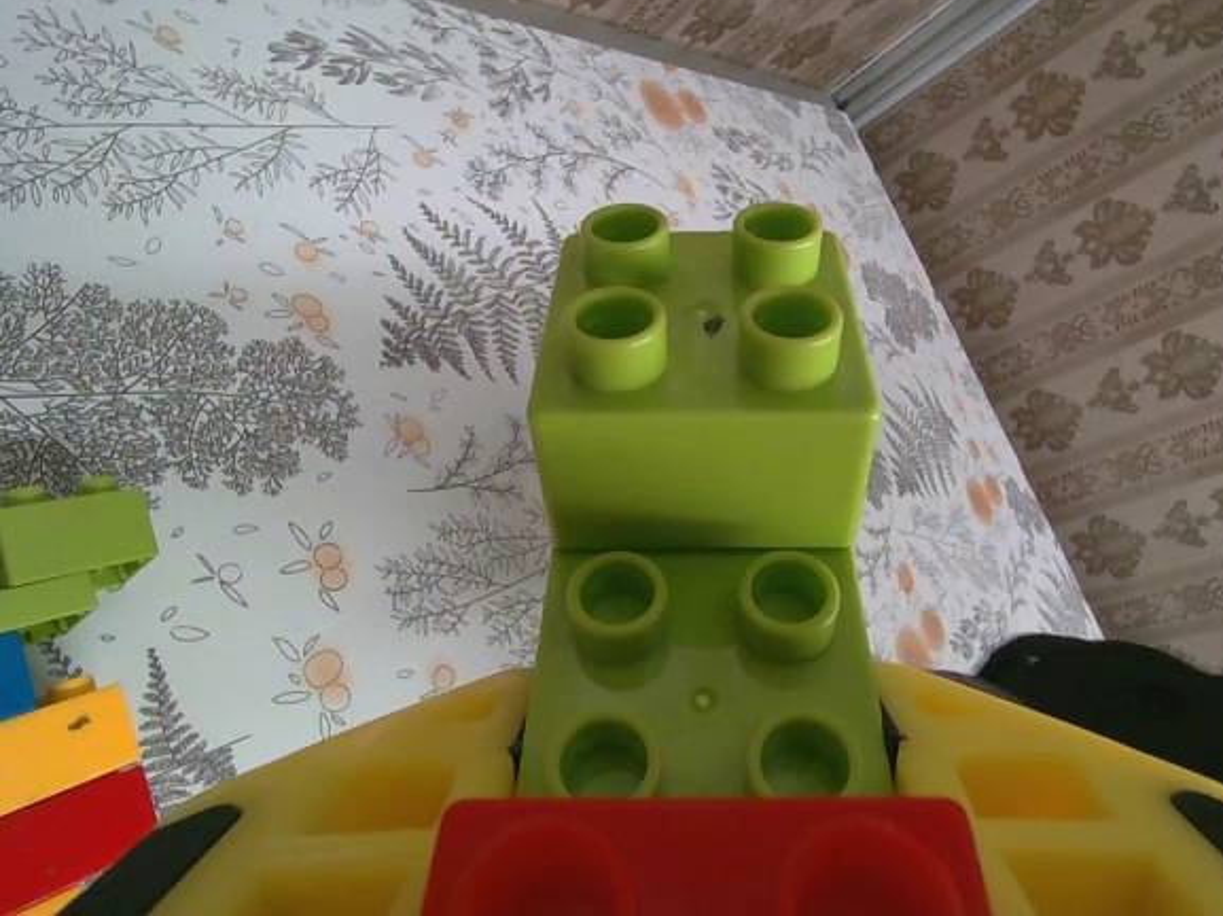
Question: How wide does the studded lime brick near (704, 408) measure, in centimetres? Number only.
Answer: 3

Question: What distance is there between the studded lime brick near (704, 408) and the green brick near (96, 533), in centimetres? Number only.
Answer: 20

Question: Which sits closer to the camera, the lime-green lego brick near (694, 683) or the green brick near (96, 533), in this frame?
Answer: lime-green lego brick

